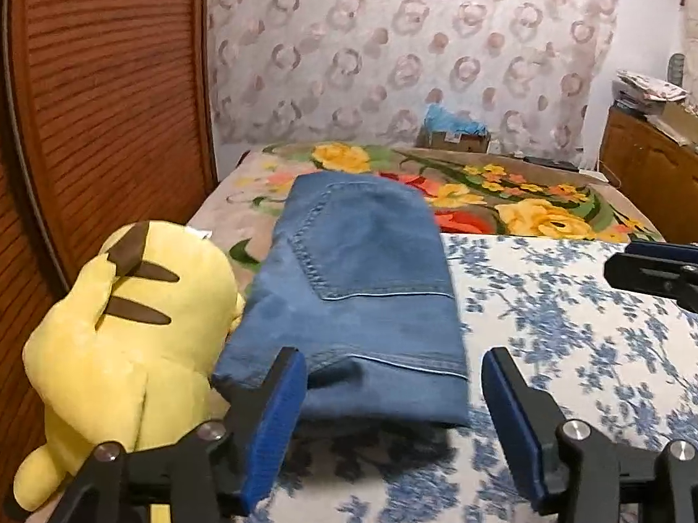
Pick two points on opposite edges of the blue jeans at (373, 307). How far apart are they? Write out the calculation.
Physical size ~ 15.6 cm
Endpoints: (258, 273), (460, 334)
Size in the image = sqrt((460 - 258)**2 + (334 - 273)**2) = 211 px
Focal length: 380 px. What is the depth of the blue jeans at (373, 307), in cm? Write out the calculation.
Distance from the camera = focal length * physical size / size in the image = 380 * 15.6 / 211 = 28.1 cm
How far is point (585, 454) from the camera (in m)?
0.066
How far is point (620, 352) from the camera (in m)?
0.295
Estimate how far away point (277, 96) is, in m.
1.837
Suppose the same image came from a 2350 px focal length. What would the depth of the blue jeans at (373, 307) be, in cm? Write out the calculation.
Distance from the camera = focal length * physical size / size in the image = 2350 * 15.6 / 211 = 173.7 cm
